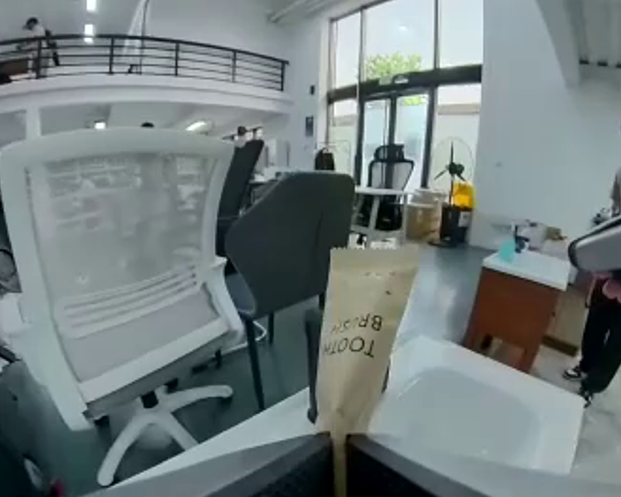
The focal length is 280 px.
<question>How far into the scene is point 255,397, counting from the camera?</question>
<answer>Around 99.5 centimeters.</answer>
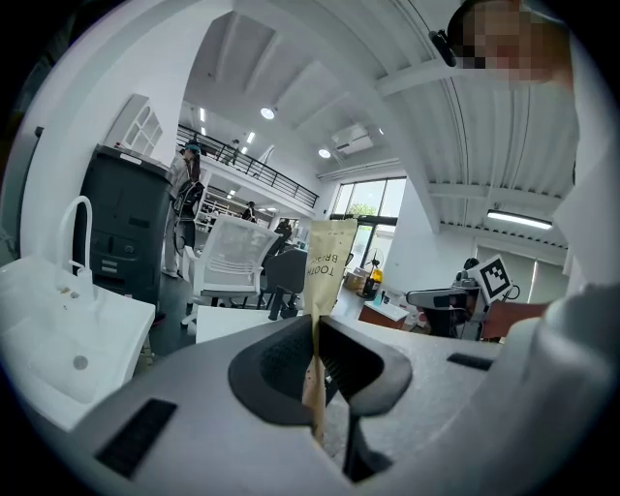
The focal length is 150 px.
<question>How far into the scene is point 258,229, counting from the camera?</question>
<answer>Around 87.5 centimeters.</answer>
